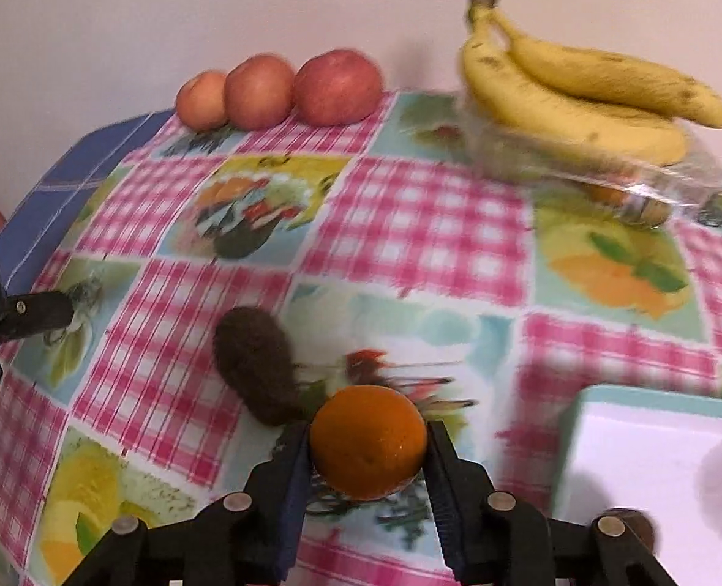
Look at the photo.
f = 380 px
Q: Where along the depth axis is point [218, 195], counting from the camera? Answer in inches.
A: 10.5
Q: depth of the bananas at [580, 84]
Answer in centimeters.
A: 18.7
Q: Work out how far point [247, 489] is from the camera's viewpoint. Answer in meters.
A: 0.080
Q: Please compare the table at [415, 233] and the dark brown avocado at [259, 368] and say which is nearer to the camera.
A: dark brown avocado
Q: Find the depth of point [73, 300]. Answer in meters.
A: 0.239
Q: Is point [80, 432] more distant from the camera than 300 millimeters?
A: Nope
